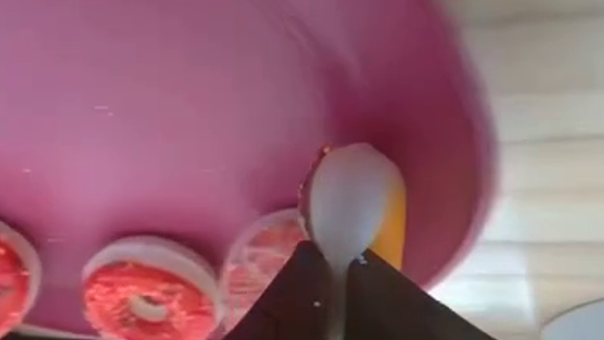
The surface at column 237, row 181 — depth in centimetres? It's roughly 13.5 cm from the lens.
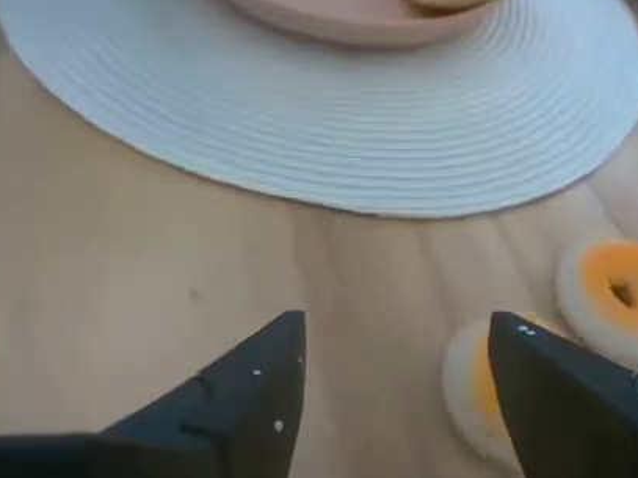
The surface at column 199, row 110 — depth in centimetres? It's roughly 22.7 cm from the lens.
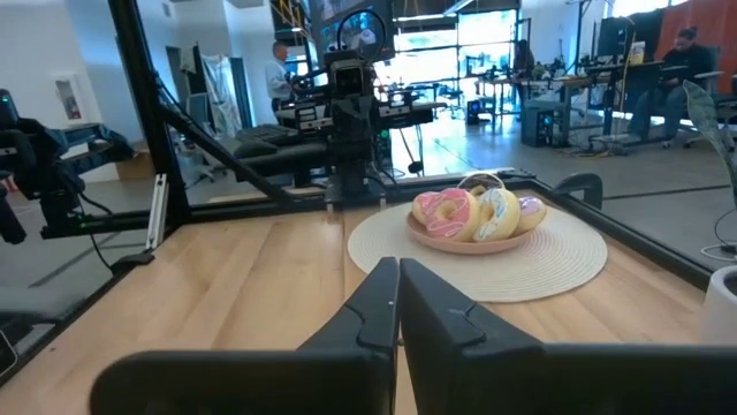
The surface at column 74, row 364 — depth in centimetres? It's roughly 37.9 cm from the lens.
